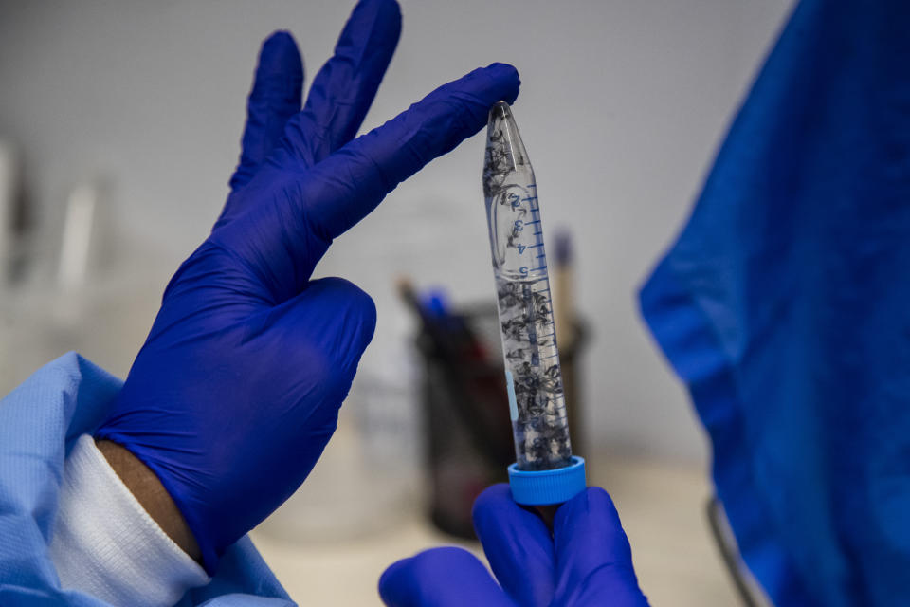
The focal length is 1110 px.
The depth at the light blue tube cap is 33 cm.
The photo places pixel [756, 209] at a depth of 42 cm.
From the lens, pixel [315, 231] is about 33 cm away.
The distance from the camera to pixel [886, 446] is 40 cm.
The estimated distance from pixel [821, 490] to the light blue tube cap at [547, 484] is 14 cm.
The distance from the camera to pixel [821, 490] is 42 cm.
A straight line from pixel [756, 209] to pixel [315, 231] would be 18 cm long.
